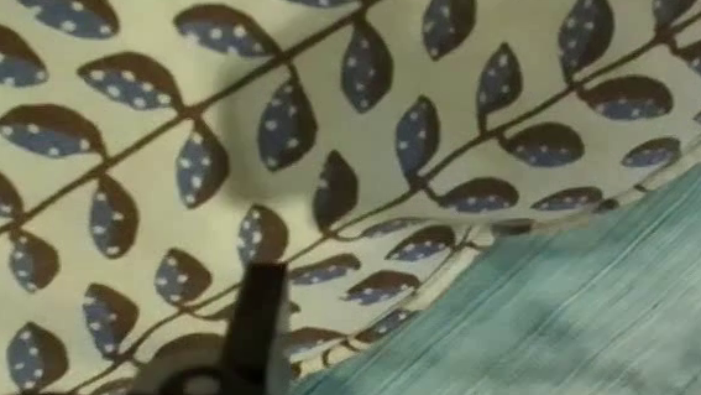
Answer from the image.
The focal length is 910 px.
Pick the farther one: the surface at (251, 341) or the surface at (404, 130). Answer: It would be the surface at (404, 130).
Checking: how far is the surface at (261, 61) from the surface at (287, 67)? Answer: Roughly 5 mm.
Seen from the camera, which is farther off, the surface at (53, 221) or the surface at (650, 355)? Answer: The surface at (650, 355) lies farther out.
